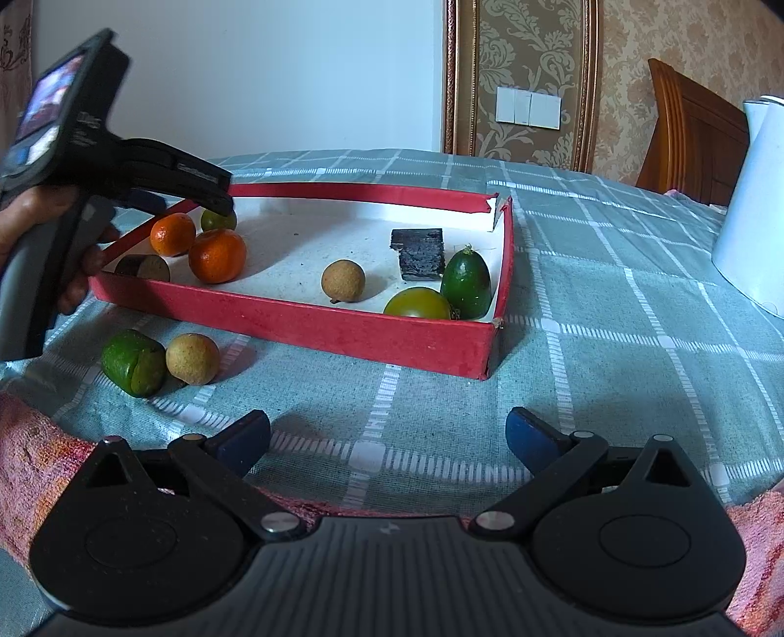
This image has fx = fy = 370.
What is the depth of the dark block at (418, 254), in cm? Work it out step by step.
Actual size ≈ 2.9 cm
Edges: (398, 255), (444, 254)
Size in the image = √((444 − 398)² + (255 − 254)²) = 46 px
Depth = focal length × actual size / size in the image = 370 × 2.9 / 46 = 23.3 cm
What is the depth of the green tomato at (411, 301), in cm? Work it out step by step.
Actual size ≈ 3.0 cm
Edges: (390, 299), (449, 305)
Size in the image = √((449 − 390)² + (305 − 299)²) = 59 px
Depth = focal length × actual size / size in the image = 370 × 3.0 / 59 = 18.8 cm
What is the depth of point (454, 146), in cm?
78.6
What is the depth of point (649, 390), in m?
0.166
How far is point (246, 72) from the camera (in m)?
0.716
